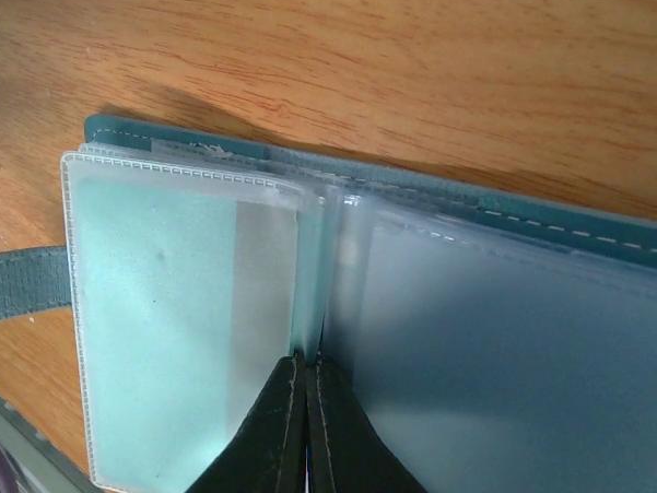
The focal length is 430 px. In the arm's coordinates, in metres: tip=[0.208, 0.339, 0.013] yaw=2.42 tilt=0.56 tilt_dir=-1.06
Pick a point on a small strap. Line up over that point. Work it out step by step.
Small strap: at (14, 282)
Where the gripper would land: (319, 366)
Offset right in the image ≈ -0.088 m
Offset up in the image ≈ 0.011 m
Image right, in the arm's axes = (cos(yaw), sin(yaw)) = (cos(2.42), sin(2.42)) = (-0.751, 0.661)
Image up, in the arm's axes = (-sin(yaw), cos(yaw)) = (-0.661, -0.751)
Move = offset right × image right + offset up × image up = -0.088 × (-0.751, 0.661) + 0.011 × (-0.661, -0.751) = (0.059, -0.066) m
Goal = tip + move = (0.208, 0.339) + (0.059, -0.066) = (0.267, 0.273) m
Length of the move = √(0.059² + (-0.066)²) = 0.089 m
Lined up already (within 0.02 m)? 0.089 ≥ 0.02, so no
